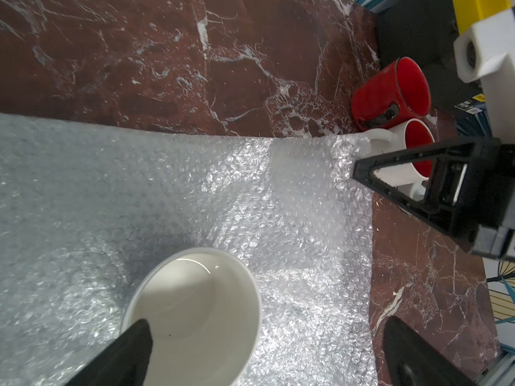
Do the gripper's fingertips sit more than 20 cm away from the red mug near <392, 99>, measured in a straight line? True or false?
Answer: True
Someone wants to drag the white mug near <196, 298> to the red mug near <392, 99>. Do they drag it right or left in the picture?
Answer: Right
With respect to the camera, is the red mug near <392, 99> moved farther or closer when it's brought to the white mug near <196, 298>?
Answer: Closer
